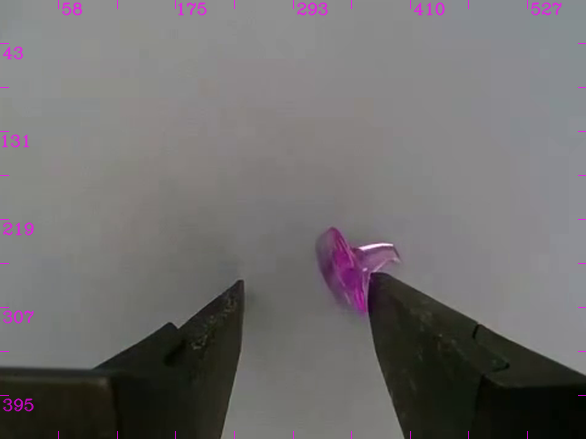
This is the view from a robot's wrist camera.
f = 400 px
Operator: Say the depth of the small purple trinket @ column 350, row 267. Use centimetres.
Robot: Roughly 11.3 centimeters from the viewpoint.
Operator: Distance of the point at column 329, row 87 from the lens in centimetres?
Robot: Estimated at 11.5 centimeters.
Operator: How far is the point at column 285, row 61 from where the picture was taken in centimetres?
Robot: I'd say 11.3 centimeters.
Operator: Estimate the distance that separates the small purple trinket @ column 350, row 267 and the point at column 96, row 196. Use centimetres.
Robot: roughly 7.1 centimeters
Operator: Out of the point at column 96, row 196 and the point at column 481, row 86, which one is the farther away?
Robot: It would be the point at column 481, row 86.
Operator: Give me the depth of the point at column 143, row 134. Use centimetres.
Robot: I'd say 10.2 centimeters.
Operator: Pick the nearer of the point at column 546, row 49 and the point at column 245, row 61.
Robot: That would be the point at column 245, row 61.
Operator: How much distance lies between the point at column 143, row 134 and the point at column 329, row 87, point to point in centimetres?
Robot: Roughly 5.4 centimeters in a straight line.
